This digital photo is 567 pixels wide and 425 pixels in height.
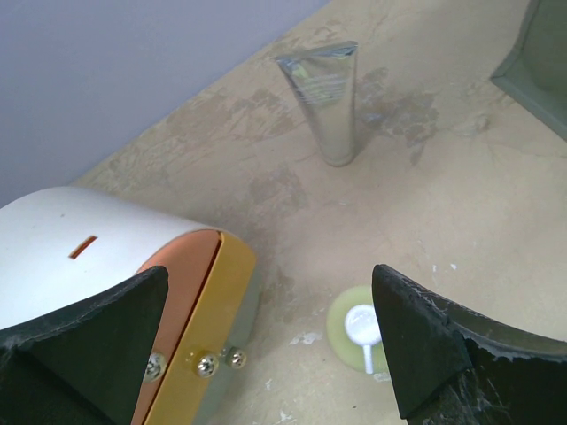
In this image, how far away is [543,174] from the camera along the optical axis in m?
0.417

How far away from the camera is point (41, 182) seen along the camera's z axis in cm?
58.6

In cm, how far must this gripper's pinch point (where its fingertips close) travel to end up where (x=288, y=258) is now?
31.6

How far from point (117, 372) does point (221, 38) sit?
0.565 metres

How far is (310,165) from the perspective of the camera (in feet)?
1.643

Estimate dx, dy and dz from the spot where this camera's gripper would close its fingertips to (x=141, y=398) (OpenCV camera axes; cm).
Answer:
(-9.9, 11.0, 10.2)

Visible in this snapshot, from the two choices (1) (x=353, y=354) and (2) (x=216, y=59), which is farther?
(2) (x=216, y=59)

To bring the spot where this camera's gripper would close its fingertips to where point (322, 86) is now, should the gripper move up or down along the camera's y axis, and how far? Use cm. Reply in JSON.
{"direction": "up", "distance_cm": 15.6}

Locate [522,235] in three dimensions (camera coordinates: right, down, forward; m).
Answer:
(0.276, 0.023, 0.401)

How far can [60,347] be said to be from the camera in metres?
0.077

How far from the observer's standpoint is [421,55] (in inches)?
20.32

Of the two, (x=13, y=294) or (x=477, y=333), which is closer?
(x=477, y=333)

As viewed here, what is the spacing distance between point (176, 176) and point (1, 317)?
0.347m

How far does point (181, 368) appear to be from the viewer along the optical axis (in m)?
0.285

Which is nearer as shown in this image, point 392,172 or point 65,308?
point 65,308

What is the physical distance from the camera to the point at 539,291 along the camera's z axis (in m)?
0.378

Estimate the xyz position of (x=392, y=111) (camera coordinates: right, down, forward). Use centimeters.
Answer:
(15.1, -15.1, 49.7)

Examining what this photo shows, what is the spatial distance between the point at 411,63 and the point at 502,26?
13.8 cm

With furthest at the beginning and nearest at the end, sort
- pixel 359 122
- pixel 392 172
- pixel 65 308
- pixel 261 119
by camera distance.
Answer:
pixel 261 119, pixel 359 122, pixel 392 172, pixel 65 308

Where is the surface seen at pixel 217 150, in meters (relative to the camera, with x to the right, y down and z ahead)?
(-0.113, -0.103, 0.551)

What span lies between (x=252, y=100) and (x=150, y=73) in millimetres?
164

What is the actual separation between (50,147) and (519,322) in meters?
0.696

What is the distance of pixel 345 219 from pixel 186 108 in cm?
34.5

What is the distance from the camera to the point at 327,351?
1.350ft

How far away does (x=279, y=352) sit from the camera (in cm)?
42.4

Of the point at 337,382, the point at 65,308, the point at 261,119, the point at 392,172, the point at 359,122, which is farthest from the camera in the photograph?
the point at 261,119

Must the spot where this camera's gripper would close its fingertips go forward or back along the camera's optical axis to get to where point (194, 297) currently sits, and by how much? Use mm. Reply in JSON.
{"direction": "forward", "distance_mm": 134}
